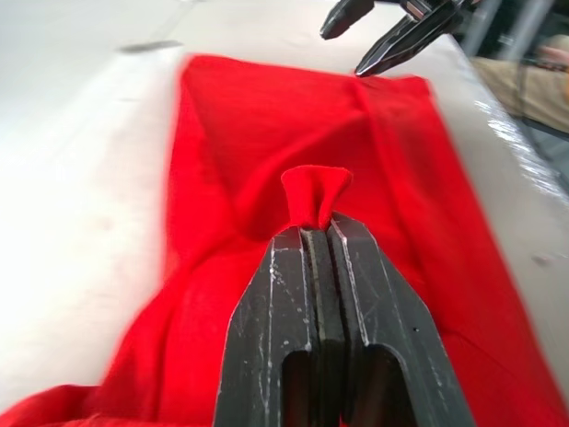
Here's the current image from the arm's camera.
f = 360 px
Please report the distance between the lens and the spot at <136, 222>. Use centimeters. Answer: 18.7 cm
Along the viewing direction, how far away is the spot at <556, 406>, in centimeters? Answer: 14.3 cm
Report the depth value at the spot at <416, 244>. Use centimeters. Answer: 19.2 cm
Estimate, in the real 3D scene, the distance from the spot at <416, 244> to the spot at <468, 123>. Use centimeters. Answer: 19.4 cm
